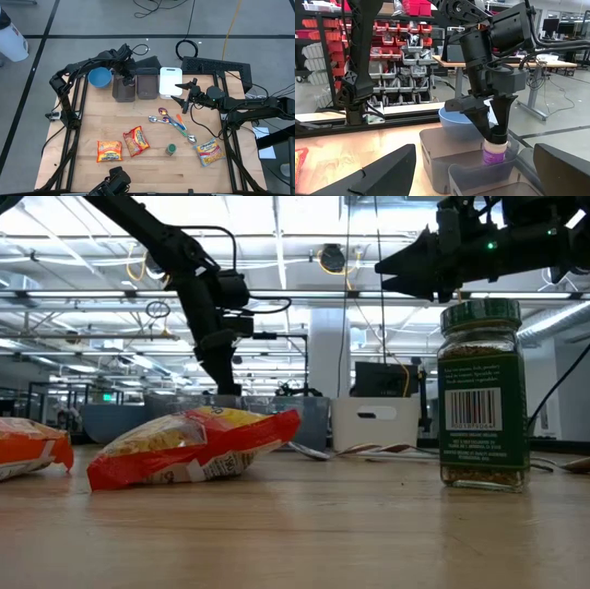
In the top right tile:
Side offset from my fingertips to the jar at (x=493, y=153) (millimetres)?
Best guess: 70 millimetres right.
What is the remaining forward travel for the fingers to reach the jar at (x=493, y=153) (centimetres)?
Approximately 28 centimetres.
